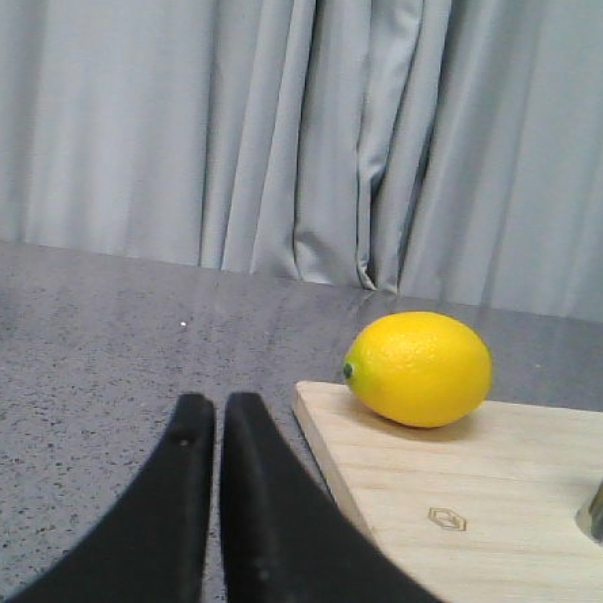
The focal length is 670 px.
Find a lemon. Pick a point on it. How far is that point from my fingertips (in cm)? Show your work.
Where the fingertips would meet: pixel (219, 440), depth ≈ 11.6 cm
Lemon: pixel (418, 366), depth ≈ 36.5 cm
Ahead = object depth - fingertip depth = 36.5 - 11.6 = 24.9 cm
Right of the fingertips ≈ 10.7 cm
Down from the fingertips ≈ 3.0 cm
Distance = √(ahead² + right² + down²) = √(24.9² + 10.7² + 3.0²) = 27.3 cm
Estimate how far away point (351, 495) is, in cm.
31.4
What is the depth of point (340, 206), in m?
0.743
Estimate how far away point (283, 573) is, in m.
0.065
